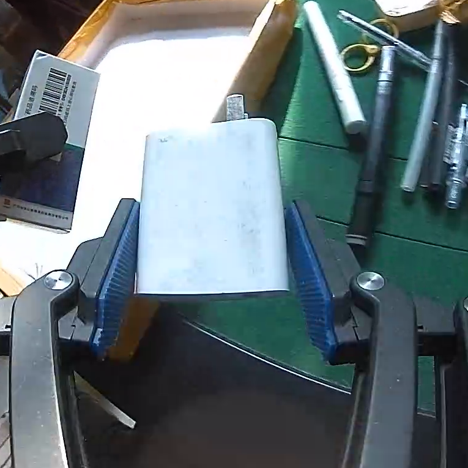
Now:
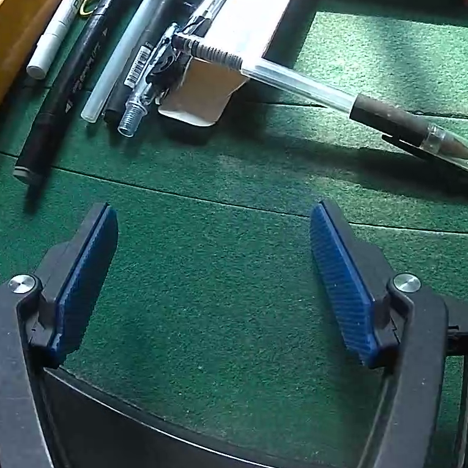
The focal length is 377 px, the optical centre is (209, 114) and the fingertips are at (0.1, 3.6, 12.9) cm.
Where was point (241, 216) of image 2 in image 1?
out of view
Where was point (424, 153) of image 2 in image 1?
out of view
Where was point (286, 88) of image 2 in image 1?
out of view
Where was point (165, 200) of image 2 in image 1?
out of view
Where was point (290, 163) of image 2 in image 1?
out of view
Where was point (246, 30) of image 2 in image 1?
out of view
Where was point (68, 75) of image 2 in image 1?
[376, 142]
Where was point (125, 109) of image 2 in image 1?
[450, 184]
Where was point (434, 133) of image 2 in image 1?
out of view
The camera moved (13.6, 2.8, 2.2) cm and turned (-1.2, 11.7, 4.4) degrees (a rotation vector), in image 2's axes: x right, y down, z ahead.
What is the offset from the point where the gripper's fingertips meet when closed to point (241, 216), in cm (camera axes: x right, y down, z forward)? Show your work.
In image 1: out of view, so can't triangulate
Estimated depth ≈ 13.7 cm
Right of the camera = (x - centre x) × depth / focal length = (241 - 209) × 13.7 / 377 = 1.2 cm
Down from the camera = (y - centre y) × depth / focal length = (216 - 114) × 13.7 / 377 = 3.7 cm
Offset = (right, down, depth) - fingertips = (1.2, 3.7, 13.7) - (0.1, 3.6, 12.9) = (1.1, 0.1, 0.8) cm
Between the fingers? maybe
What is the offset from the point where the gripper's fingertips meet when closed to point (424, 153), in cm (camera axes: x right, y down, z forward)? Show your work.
In image 1: out of view, so can't triangulate
Estimated depth ≈ 11.9 cm
Right of the camera ≈ 7.7 cm
Down from the camera ≈ 1.4 cm
Offset = (right, down, depth) - fingertips = (7.7, 1.4, 11.9) - (0.1, 3.6, 12.9) = (7.6, -2.2, -1.0) cm
Between the fingers? no
